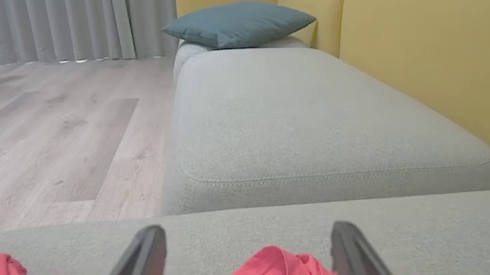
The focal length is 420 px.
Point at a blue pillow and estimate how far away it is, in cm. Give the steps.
Pixel: (248, 23)
Opposite edges: (167, 34), (311, 16)
Size in the image = √((311 − 167)² + (34 − 16)²) = 145 px
Real size ≈ 62.4 cm
Distance from the camera = focal length × real size / size in the image = 420 × 62.4 / 145 = 180.7 cm
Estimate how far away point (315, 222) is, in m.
0.432
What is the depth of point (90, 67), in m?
3.240
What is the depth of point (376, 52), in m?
1.268
